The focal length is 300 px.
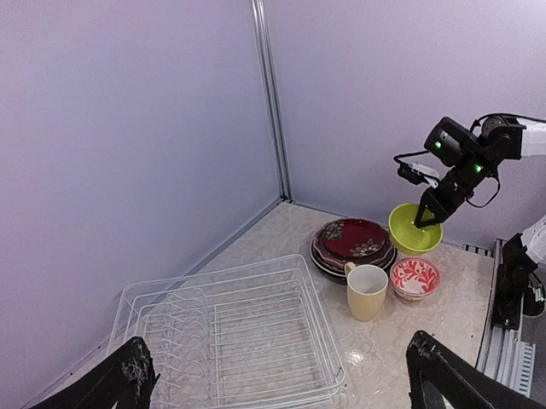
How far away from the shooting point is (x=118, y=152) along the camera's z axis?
0.577 meters

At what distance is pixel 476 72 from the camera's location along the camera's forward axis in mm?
538

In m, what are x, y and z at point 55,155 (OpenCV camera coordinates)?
(-0.416, -0.095, 0.466)

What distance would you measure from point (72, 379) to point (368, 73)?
1.049 metres

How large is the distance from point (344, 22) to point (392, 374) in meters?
0.812

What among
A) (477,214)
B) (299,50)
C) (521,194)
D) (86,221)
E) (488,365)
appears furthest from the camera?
(299,50)

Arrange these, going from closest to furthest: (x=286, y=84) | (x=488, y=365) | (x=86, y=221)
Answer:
(x=488, y=365)
(x=86, y=221)
(x=286, y=84)

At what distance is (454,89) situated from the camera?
59.2cm

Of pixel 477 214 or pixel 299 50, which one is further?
pixel 299 50

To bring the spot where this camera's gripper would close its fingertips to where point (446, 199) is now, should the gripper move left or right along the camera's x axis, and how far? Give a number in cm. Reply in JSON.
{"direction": "right", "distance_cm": 30.4}

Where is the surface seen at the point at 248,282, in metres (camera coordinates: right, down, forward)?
(-0.063, 0.192, 0.731)

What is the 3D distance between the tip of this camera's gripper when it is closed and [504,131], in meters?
0.468

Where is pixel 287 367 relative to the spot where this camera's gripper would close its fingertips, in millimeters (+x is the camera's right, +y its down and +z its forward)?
(24, 257, 421)

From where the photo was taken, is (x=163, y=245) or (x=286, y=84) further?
(x=286, y=84)

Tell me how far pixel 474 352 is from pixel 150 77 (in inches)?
35.03

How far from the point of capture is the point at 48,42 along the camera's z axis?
389 millimetres

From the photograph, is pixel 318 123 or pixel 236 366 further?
pixel 318 123

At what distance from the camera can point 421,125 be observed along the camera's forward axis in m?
0.694

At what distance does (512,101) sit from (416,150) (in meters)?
0.293

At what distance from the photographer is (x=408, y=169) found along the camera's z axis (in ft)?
1.731

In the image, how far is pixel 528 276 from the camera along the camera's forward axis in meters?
0.447

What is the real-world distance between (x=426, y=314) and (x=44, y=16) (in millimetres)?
965

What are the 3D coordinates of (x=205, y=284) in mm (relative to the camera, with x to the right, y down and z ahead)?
(-177, 203, 746)

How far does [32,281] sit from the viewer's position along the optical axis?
458 mm

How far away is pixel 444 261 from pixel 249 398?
563 millimetres

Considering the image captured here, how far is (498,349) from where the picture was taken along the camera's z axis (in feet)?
1.421

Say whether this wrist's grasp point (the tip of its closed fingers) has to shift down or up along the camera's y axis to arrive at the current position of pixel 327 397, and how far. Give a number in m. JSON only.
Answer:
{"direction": "down", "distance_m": 0.286}
